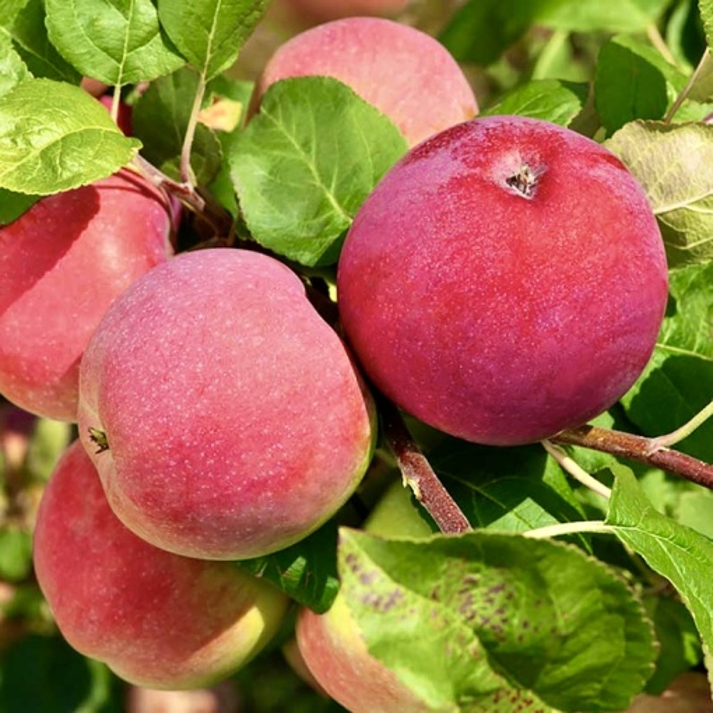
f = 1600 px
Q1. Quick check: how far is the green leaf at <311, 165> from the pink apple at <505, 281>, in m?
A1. approx. 0.092m

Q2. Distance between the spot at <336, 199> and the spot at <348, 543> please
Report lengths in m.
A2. approx. 0.140m

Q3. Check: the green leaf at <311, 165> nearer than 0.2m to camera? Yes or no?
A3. no

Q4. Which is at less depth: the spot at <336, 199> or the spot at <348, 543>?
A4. the spot at <348, 543>

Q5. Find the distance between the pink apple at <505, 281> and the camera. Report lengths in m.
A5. approx. 0.363m

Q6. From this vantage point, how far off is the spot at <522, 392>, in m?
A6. approx. 0.373m

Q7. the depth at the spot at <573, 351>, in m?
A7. approx. 0.367m

